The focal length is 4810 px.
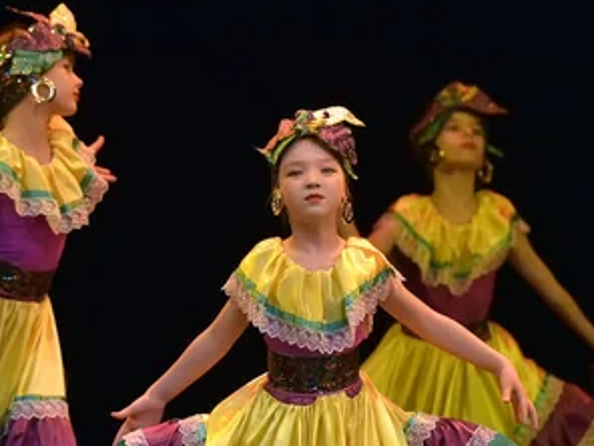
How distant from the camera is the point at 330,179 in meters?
10.7

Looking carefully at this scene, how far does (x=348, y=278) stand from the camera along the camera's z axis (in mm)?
10627

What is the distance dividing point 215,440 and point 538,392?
279 cm

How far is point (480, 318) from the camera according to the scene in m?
13.3

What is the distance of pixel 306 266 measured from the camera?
1070 centimetres

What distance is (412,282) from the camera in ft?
43.7

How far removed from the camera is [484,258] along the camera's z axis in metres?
13.3

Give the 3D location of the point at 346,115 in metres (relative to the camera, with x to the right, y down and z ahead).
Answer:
(0.11, -0.24, 10.87)

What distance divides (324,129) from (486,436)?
2.56 ft

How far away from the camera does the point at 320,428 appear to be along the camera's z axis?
417 inches

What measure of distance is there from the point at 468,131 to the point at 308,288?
2.77 meters

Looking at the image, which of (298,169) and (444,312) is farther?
(444,312)

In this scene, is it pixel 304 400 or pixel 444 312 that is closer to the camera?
pixel 304 400

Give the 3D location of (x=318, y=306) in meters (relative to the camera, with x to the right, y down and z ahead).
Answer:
(0.05, 0.18, 10.60)

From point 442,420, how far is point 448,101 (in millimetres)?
2765

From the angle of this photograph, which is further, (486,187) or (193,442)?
(486,187)

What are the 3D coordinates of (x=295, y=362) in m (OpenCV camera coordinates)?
(0.00, 0.31, 10.66)

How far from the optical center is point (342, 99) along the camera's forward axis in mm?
14321

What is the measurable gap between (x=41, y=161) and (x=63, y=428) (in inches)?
28.0

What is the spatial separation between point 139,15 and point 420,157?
1.05 m

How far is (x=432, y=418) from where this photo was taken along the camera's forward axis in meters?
10.8
